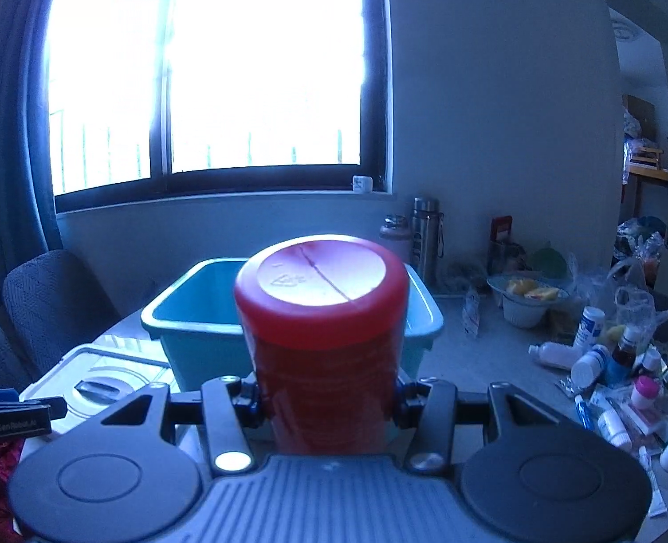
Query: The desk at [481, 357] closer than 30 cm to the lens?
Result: no
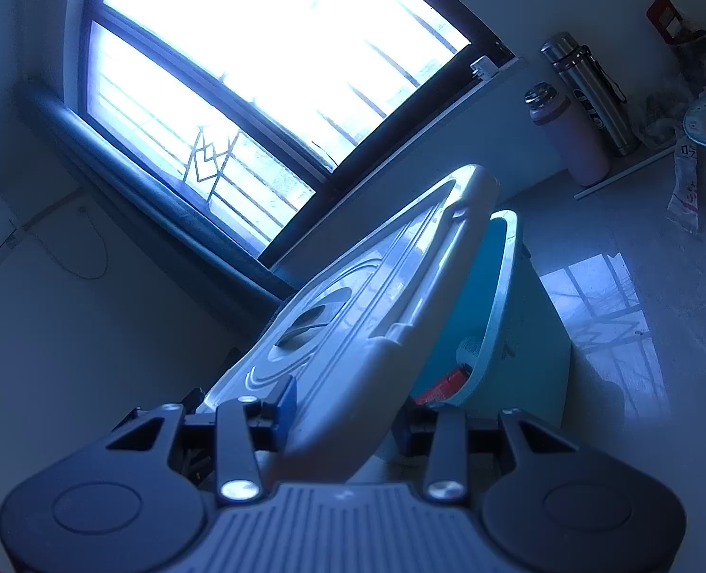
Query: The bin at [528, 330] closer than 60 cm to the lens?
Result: yes
